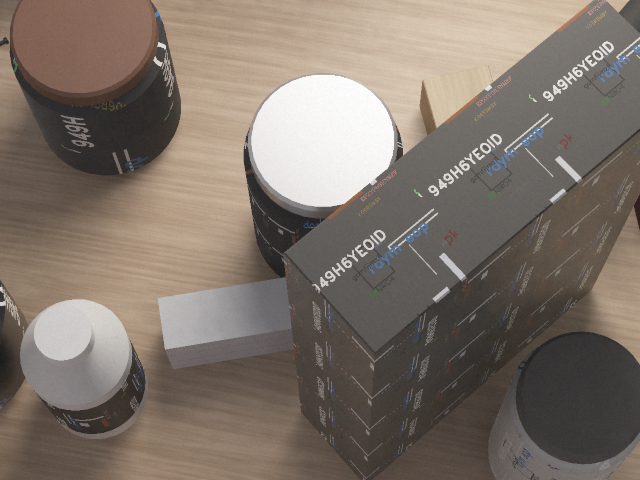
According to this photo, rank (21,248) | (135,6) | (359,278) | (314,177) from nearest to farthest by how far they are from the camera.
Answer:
1. (359,278)
2. (314,177)
3. (135,6)
4. (21,248)

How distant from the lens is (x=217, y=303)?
0.919 m

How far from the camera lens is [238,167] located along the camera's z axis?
0.995 metres

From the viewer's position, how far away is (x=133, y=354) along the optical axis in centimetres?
88.5

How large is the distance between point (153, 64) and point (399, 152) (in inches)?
6.04

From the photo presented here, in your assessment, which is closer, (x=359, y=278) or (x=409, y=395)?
(x=359, y=278)

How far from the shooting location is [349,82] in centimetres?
85.8

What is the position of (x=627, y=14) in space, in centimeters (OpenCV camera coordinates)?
(19.2, -14.1, 99.8)

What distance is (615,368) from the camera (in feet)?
2.614

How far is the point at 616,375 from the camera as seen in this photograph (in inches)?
31.32

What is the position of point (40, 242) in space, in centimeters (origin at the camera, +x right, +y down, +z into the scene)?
(-17.2, 0.2, 98.1)

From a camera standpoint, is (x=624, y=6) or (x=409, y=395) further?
(x=624, y=6)

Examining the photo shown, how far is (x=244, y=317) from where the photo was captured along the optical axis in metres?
0.916

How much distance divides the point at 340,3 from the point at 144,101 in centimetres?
17.8

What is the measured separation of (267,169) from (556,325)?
0.735ft

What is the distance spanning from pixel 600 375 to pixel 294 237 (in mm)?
186

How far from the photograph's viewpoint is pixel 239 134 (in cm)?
100.2
